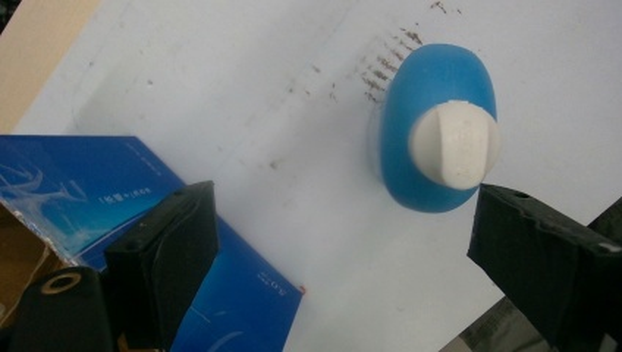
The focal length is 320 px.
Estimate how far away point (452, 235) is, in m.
0.312
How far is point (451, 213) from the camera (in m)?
0.310
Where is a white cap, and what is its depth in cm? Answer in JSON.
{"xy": [456, 143], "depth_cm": 11.5}
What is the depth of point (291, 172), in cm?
32.3
